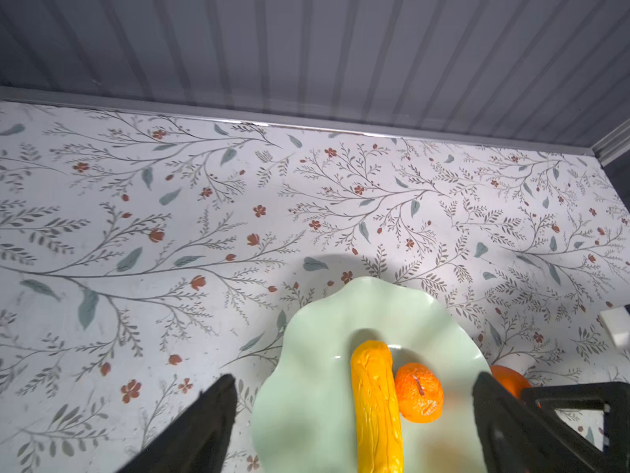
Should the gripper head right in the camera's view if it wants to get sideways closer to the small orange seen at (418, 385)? Yes.
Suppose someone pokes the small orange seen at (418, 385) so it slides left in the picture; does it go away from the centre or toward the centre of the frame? Toward the centre.
